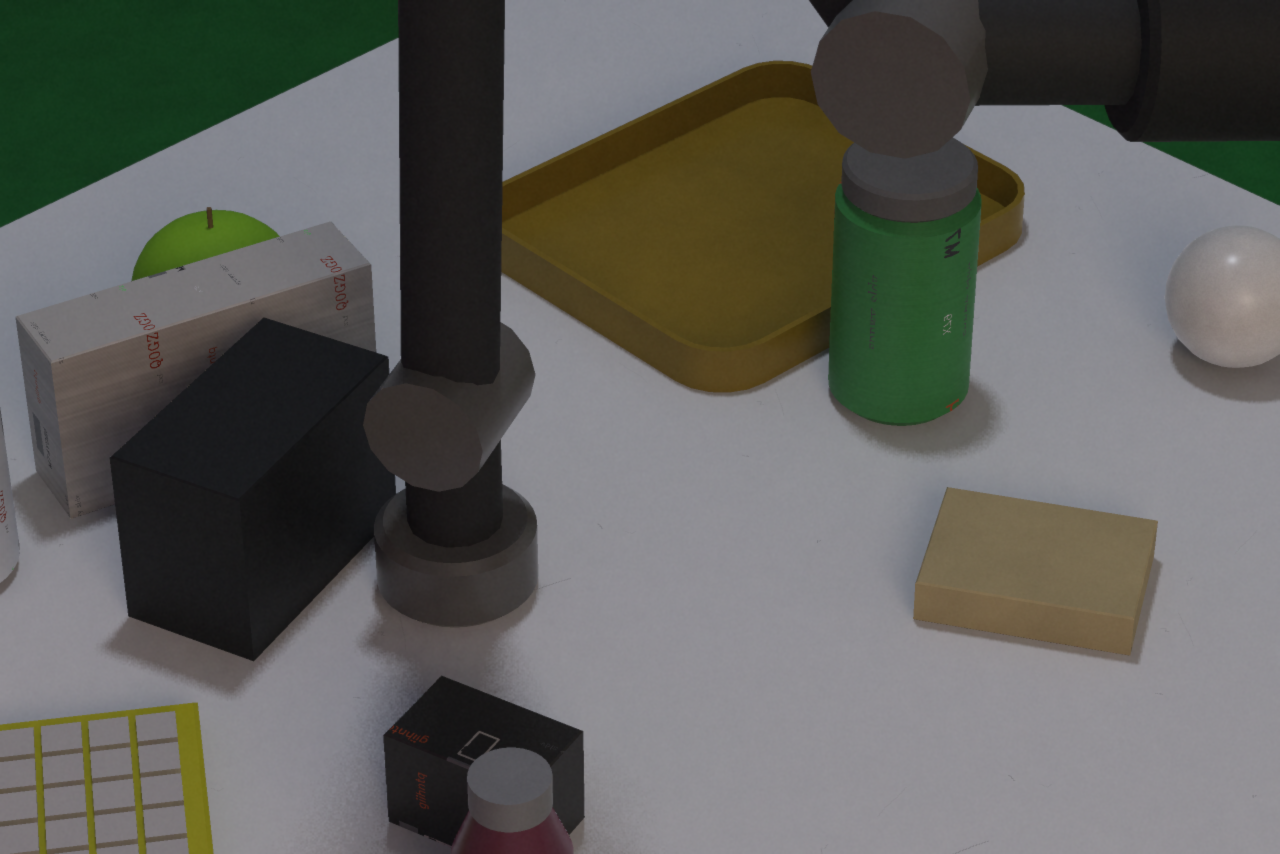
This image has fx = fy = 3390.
What's the distance to the box at (1036, 570) from the camera position?
(A) 2 ft
(B) 5 ft
(C) 1 ft
(D) 3 ft

B

Give me the depth of the jar at (904, 283).
(A) 5 ft
(B) 9 ft

A

Q: distance between the point at (652, 458) and the ball at (1227, 296)?

1 ft

Is the ball at (1227, 296) in excess of 3.2 ft from the lens?
(A) Yes
(B) No

A

distance from camera to the point at (176, 746)?
(A) 9 ft
(B) 2 ft
(C) 18 ft
(D) 4 ft

D

Is it the case that the point at (196, 70) is closer to the camera than the point at (577, 429)?
(A) Yes
(B) No

B

Which of these two is further from the camera: the point at (989, 213), the point at (1096, 110)?
(A) the point at (989, 213)
(B) the point at (1096, 110)

B

If I'm looking through this camera, how far away is the point at (916, 293)?
(A) 3 ft
(B) 5 ft
(C) 2 ft

B

